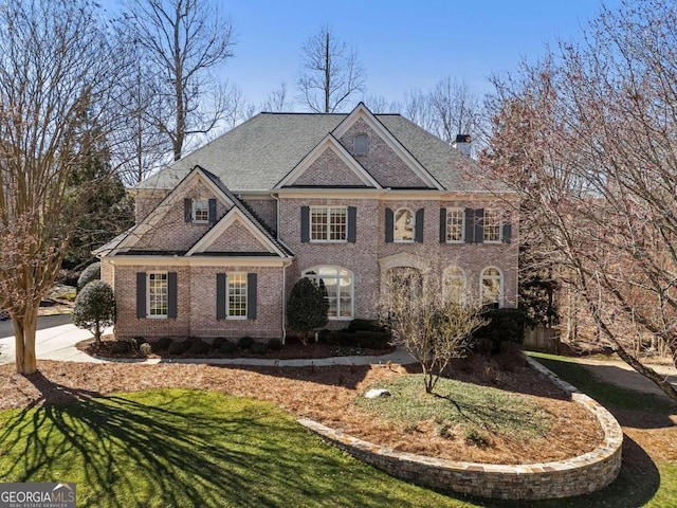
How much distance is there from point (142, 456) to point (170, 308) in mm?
9188

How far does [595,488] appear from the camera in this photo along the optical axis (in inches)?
331

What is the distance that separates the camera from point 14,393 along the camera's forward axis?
36.7 ft

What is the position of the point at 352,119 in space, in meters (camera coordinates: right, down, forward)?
(0.63, -5.99, 19.14)

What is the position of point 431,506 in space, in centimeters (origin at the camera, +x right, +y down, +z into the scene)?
(156, 426, 727)

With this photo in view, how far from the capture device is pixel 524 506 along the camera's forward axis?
773 centimetres

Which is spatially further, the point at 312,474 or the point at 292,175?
the point at 292,175

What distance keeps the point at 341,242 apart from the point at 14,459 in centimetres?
1301

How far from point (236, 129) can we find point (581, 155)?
58.8ft

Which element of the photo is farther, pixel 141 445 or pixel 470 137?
pixel 470 137

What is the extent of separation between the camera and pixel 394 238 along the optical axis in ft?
63.1

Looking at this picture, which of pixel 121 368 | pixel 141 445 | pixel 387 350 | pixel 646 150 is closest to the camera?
pixel 646 150

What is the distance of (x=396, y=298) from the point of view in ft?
46.6

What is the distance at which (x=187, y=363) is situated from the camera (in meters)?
14.5

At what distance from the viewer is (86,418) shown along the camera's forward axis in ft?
31.6

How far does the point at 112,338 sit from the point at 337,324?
30.0 ft

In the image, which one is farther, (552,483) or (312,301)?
(312,301)

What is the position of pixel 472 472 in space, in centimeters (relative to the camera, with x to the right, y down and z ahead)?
(243, 396, 781)

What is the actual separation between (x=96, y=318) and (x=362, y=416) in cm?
1111

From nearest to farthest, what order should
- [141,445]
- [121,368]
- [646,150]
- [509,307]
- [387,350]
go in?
[646,150] → [141,445] → [121,368] → [387,350] → [509,307]

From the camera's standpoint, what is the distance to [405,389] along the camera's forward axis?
38.7ft

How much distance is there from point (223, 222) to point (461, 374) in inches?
400

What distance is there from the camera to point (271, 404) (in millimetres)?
10680
